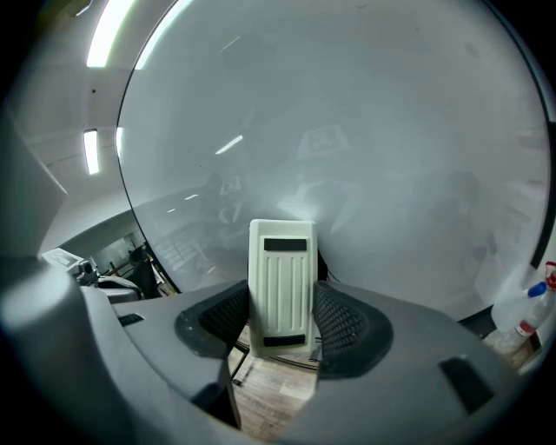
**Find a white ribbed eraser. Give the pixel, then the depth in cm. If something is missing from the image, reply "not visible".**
x=282, y=278, 9.4 cm

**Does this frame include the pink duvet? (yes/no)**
No.

